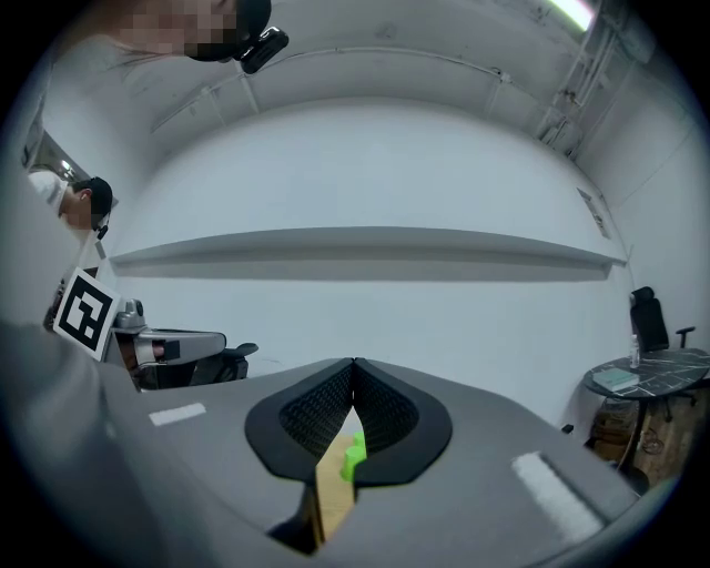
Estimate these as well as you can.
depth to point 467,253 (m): 0.71
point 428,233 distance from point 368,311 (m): 0.38
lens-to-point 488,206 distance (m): 0.60
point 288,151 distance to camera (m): 0.79
